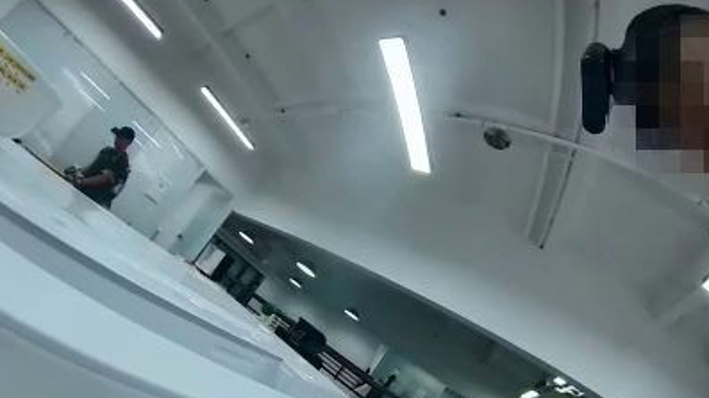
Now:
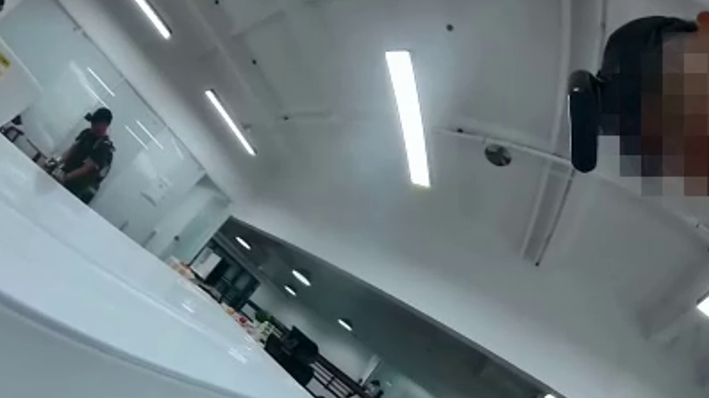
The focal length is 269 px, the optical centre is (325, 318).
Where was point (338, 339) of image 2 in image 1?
[345, 329]
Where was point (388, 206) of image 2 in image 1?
[389, 195]
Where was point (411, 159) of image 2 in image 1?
[410, 146]
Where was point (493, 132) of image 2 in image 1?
[492, 116]
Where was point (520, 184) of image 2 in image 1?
[521, 167]
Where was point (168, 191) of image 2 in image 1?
[169, 190]
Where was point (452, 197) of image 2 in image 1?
[453, 182]
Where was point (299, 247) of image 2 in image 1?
[302, 239]
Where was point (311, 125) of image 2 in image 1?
[308, 117]
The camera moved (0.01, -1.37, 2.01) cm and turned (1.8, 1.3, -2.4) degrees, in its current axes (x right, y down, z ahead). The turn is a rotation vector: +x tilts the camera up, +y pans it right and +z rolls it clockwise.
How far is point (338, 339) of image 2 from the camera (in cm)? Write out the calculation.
Match in image 1: (345, 329)
Lens distortion: small
Without the rotation = (345, 329) rotated by (-1.8, -1.3, 2.4) degrees = (338, 338)
Disparity in y = 338 - 339 = -1 px, too small to triangulate
Estimated depth ~ 461.1 cm
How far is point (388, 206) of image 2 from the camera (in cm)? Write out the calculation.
Match in image 1: (389, 195)
Lens distortion: too large to triangulate
Estimated depth ~ 367.7 cm
